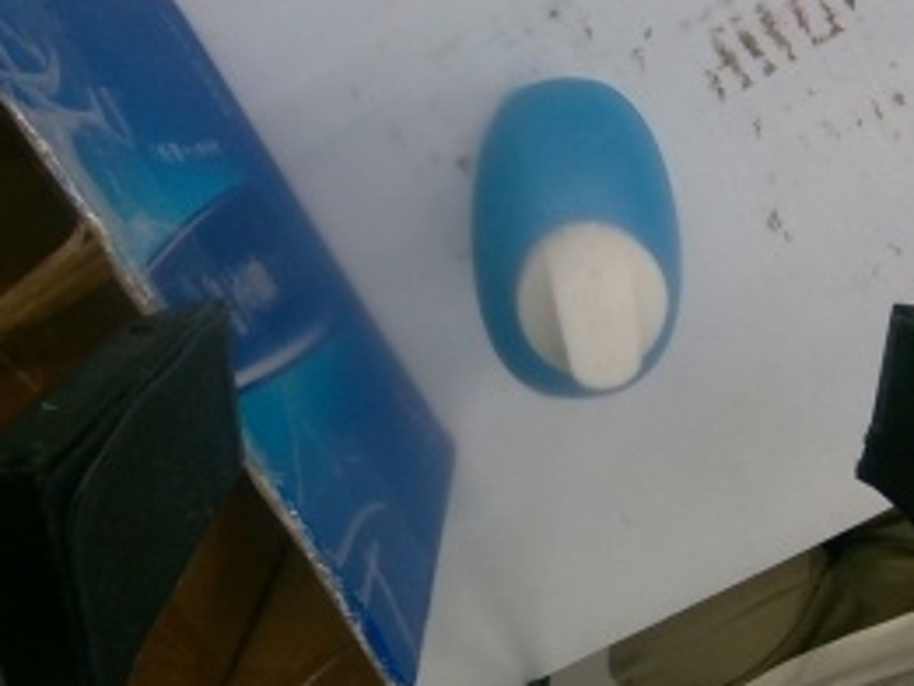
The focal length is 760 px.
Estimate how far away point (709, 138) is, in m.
0.342
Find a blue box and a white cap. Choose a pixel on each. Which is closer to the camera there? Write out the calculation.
Blue box: at (8, 187), depth ≈ 32.1 cm
White cap: at (593, 285), depth ≈ 15.9 cm
Comparison: 15.9 < 32.1
Closer to the camera: white cap
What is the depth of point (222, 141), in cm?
29.5
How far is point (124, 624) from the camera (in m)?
0.070
